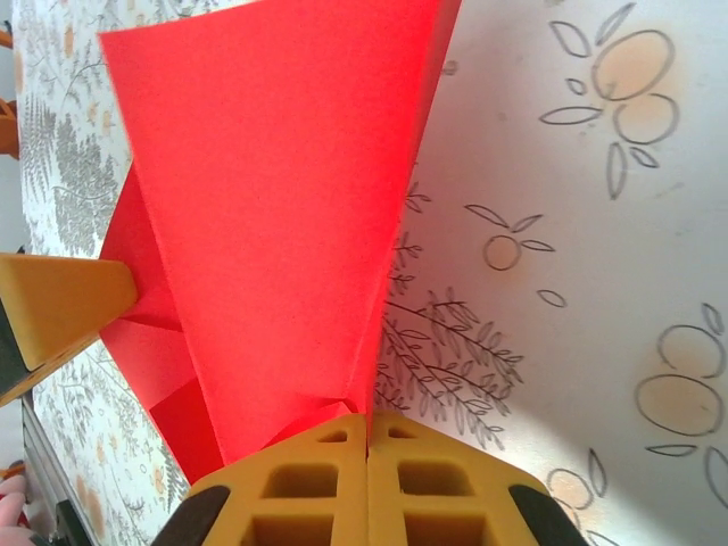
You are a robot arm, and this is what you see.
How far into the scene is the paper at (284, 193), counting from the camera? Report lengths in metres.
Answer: Roughly 0.117 metres.
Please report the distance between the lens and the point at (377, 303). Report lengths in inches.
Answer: I'd estimate 4.4 inches.
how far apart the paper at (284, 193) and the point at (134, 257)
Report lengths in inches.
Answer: I get 2.9 inches.
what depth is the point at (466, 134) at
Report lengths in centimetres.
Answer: Depth: 10.4 centimetres.
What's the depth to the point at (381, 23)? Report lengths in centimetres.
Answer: Its depth is about 10.0 centimetres.
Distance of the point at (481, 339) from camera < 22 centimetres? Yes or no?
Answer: Yes.
